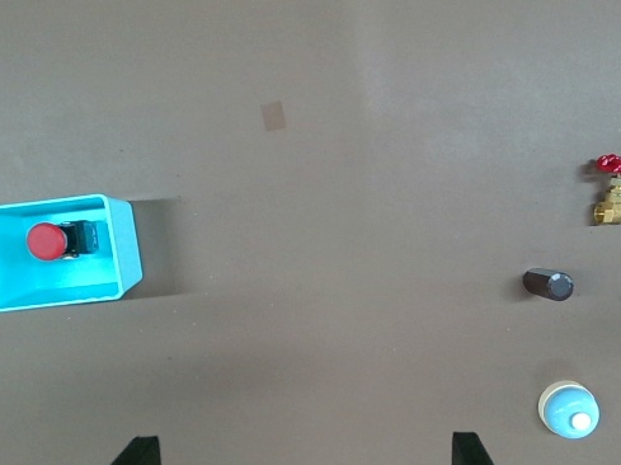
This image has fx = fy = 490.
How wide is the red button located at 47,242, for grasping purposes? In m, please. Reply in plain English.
From the image, the width of the red button located at 47,242 is estimated at 0.039 metres.

